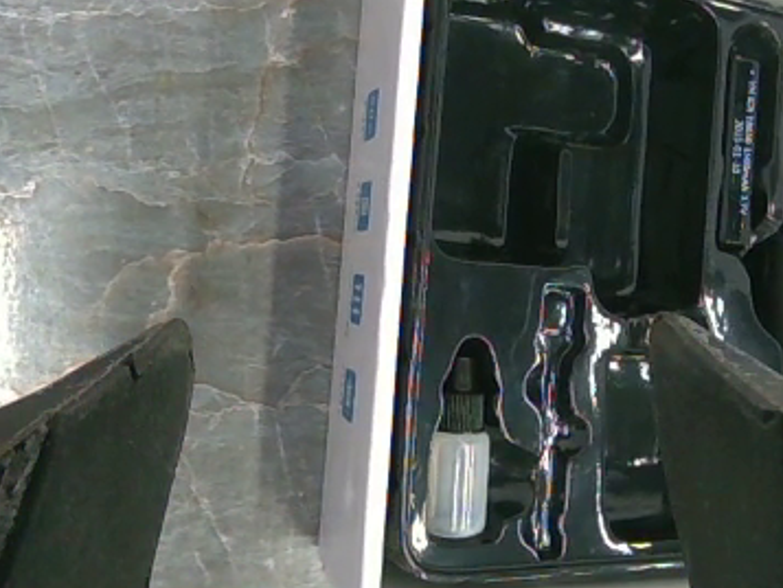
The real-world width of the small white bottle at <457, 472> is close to 1.7 cm.
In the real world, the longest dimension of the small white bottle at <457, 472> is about 5.5 cm.
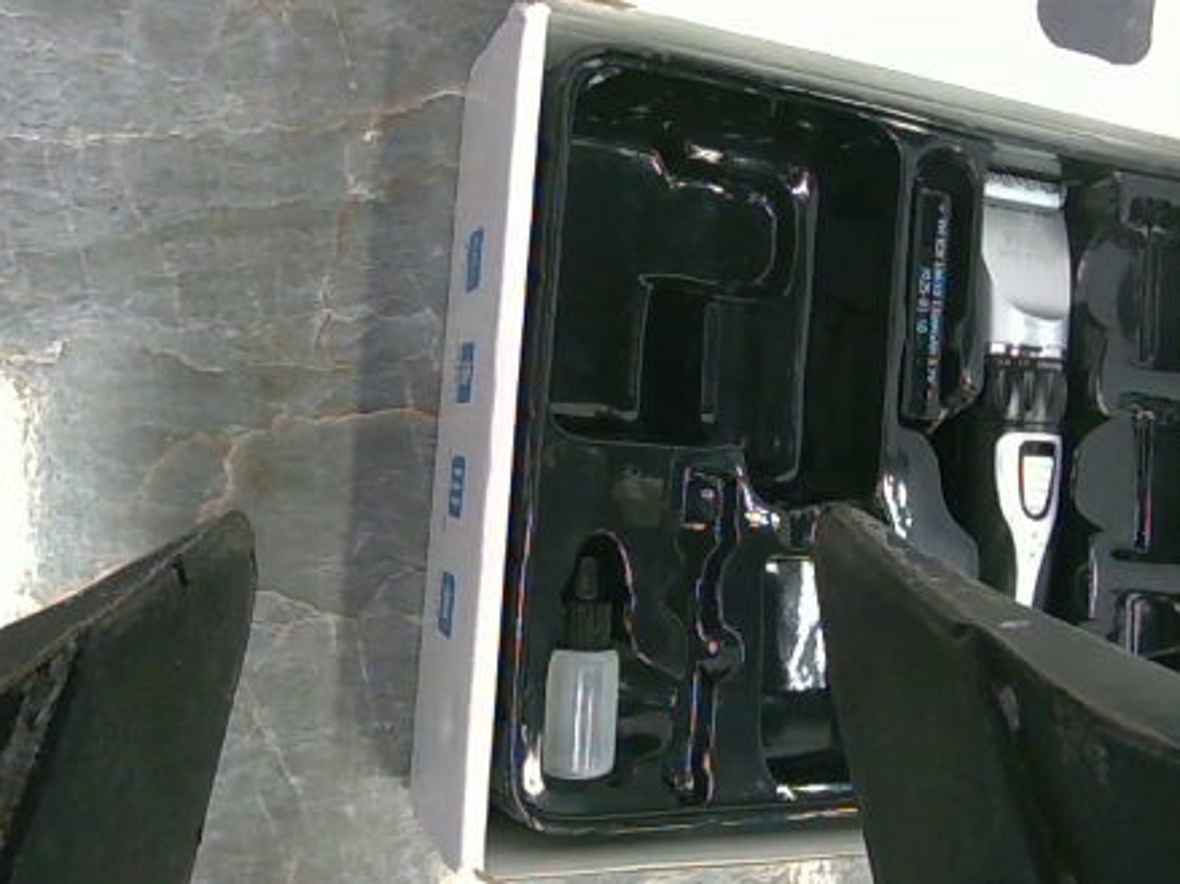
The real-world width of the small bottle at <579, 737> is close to 1.7 cm.
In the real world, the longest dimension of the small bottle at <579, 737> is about 5.4 cm.
